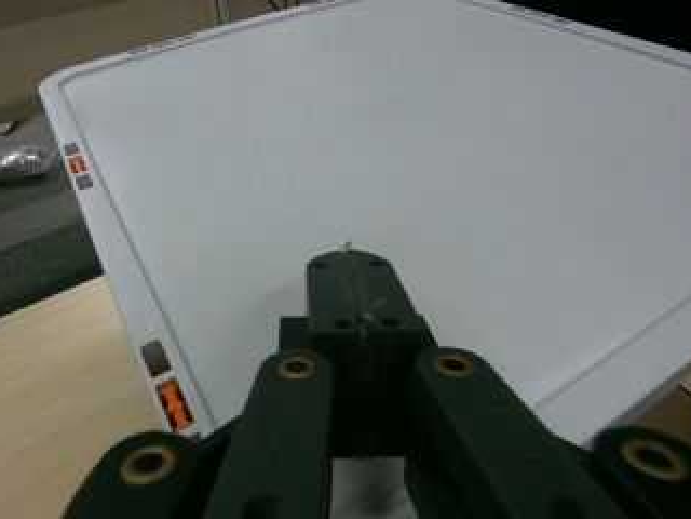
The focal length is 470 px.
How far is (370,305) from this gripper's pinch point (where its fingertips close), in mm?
31

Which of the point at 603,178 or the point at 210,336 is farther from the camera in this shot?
the point at 603,178

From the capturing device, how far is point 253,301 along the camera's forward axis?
121 mm

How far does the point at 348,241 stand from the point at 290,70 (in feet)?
0.42

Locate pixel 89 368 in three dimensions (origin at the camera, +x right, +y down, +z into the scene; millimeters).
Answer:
(-171, 73, 299)

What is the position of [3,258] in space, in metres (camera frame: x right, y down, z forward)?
(-0.973, -0.003, 1.253)

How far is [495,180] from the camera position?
0.518 feet

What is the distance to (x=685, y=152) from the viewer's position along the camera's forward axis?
0.17m

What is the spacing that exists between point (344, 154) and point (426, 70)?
7.6 centimetres

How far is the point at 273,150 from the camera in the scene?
17.3 cm

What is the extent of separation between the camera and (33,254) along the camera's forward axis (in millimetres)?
1269

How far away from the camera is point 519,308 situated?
12.0cm

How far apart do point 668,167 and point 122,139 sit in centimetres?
19.4

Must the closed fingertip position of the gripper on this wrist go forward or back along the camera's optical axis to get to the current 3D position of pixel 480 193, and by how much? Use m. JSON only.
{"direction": "forward", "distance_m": 0.039}

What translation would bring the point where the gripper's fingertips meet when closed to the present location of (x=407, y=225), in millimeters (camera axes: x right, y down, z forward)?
(18, -18, 29)

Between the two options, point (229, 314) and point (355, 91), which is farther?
point (355, 91)

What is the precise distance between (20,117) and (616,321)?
1.49 meters

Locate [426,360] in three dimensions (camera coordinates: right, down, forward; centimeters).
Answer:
(1.2, 1.5, 7.2)

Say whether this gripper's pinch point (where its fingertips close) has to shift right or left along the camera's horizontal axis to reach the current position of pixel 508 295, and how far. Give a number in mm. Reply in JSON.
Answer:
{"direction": "right", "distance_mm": 41}

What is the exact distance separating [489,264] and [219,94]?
0.14m

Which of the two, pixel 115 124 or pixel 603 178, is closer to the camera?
pixel 603 178

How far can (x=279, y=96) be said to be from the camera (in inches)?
7.98

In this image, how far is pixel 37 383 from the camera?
289mm

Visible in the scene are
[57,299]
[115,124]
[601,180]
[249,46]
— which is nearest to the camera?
[601,180]

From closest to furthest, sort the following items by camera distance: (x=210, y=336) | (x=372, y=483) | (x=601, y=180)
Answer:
1. (x=372, y=483)
2. (x=210, y=336)
3. (x=601, y=180)

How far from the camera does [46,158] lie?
5.175 ft

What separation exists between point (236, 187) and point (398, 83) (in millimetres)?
96
